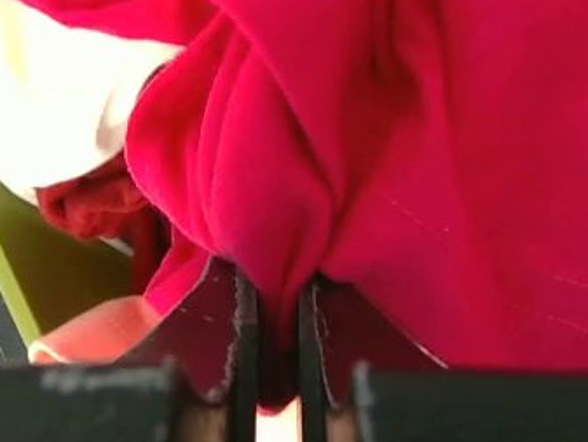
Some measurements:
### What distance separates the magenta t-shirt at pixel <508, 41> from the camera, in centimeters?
11.7 centimeters

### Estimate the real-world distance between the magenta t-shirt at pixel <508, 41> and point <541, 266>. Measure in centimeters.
4.1 centimeters

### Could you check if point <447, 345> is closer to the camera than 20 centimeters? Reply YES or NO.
YES

